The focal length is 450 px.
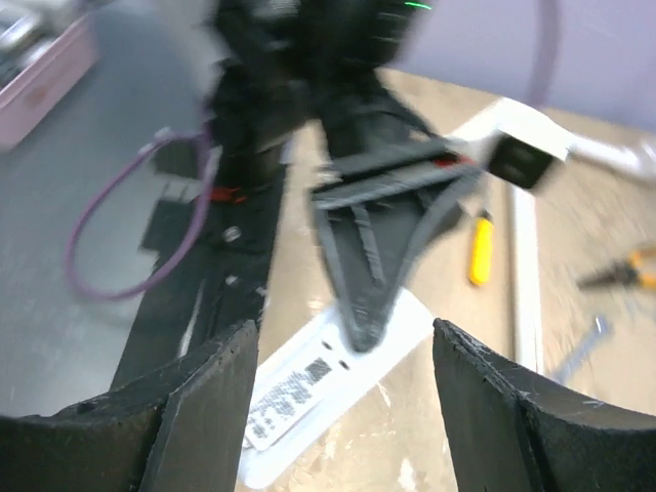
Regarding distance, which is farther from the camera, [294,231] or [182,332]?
[294,231]

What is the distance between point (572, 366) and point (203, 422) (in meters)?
0.46

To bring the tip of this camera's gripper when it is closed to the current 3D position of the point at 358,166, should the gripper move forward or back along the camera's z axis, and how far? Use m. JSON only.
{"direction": "forward", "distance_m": 0.097}

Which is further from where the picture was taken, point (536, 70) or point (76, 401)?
point (536, 70)

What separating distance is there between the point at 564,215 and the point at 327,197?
443mm

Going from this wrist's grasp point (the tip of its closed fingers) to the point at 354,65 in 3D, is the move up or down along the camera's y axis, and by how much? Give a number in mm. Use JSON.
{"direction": "up", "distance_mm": 135}

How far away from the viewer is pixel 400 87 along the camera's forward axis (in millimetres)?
644

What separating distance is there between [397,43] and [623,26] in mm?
545

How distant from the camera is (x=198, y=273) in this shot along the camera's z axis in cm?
43.2

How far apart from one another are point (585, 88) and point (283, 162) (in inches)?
20.01

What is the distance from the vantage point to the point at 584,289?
1.644 ft

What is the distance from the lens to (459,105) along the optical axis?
647 millimetres

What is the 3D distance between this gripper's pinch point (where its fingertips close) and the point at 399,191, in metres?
0.12

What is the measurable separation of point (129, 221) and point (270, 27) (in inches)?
9.87

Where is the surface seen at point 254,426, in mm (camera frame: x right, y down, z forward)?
(-36, 88, 217)

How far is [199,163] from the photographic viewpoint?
1.649 ft

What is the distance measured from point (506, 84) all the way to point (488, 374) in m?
0.71

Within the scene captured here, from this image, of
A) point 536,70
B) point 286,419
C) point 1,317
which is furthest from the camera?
point 536,70

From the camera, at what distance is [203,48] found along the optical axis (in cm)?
37.9

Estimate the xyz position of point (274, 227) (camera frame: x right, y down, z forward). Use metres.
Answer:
(-0.056, -0.020, 0.473)

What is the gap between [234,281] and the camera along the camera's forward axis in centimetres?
43.5

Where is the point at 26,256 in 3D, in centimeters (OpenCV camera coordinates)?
(-27.3, 1.0, 41.3)

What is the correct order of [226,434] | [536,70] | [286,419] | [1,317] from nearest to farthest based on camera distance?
1. [226,434]
2. [286,419]
3. [1,317]
4. [536,70]

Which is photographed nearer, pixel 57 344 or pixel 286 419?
pixel 286 419

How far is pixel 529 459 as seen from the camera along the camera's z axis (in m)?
0.07

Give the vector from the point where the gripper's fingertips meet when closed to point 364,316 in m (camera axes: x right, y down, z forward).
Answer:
(0.013, 0.007, 0.078)

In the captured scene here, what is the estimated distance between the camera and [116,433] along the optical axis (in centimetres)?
5.7
